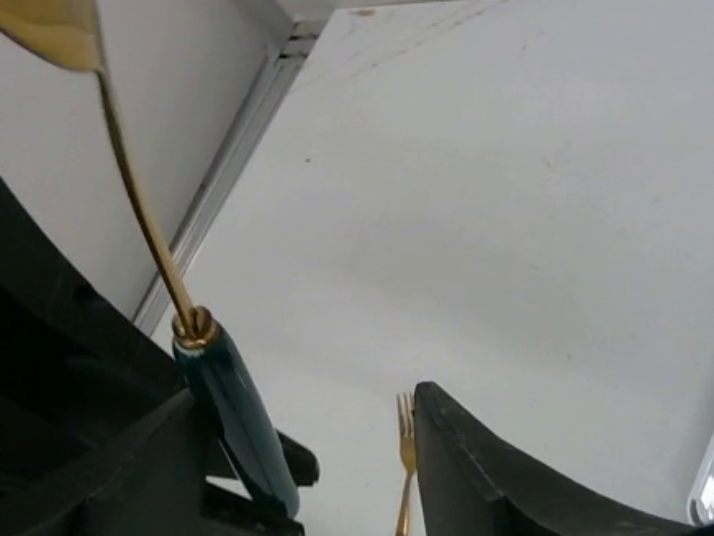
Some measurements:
- The spot at pixel (613, 228) vs the spot at pixel (696, 395), which is nearer the lens?
Options: the spot at pixel (696, 395) | the spot at pixel (613, 228)
- the spot at pixel (696, 395)
- Of the two, the spot at pixel (234, 122) and the spot at pixel (364, 315), which one is farther back?
Options: the spot at pixel (364, 315) | the spot at pixel (234, 122)
- the spot at pixel (234, 122)
